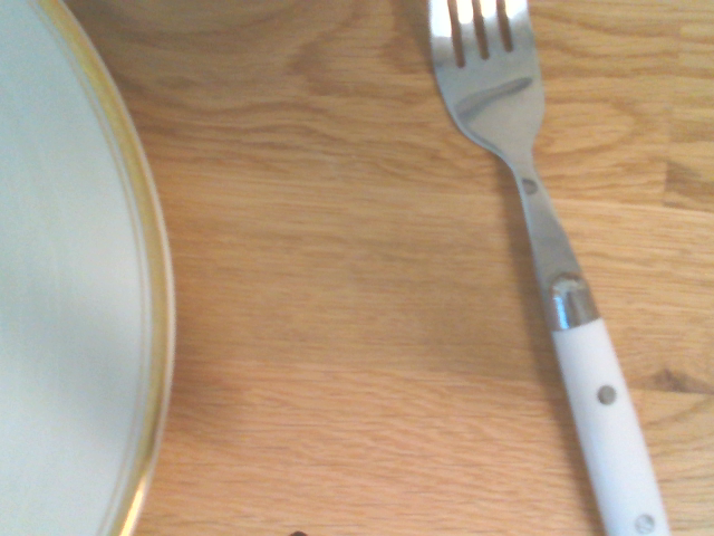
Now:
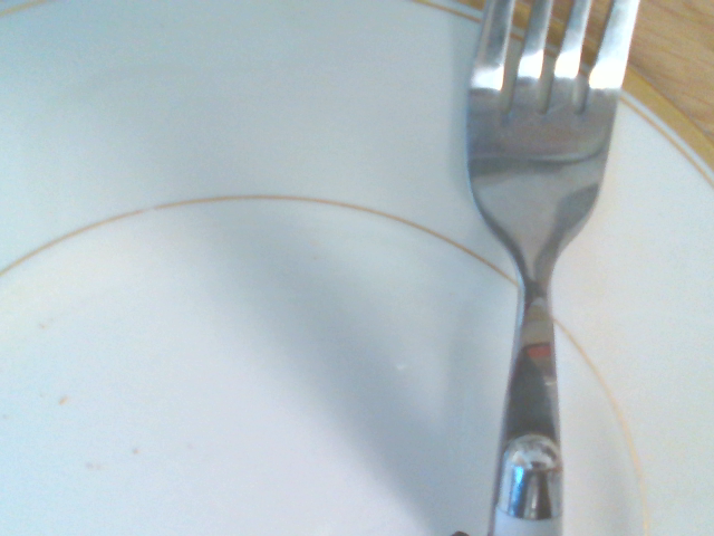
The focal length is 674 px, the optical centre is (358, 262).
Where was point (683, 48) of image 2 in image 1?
out of view
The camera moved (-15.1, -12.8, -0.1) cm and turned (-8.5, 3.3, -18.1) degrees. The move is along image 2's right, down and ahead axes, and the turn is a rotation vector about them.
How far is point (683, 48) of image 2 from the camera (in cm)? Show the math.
Same point in image 1: out of view, so can't triangulate
Depth ≈ 14.4 cm
